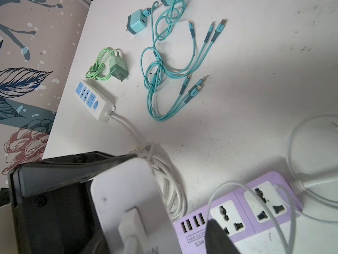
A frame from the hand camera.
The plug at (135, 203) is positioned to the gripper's left.
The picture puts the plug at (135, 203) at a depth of 8.0cm.
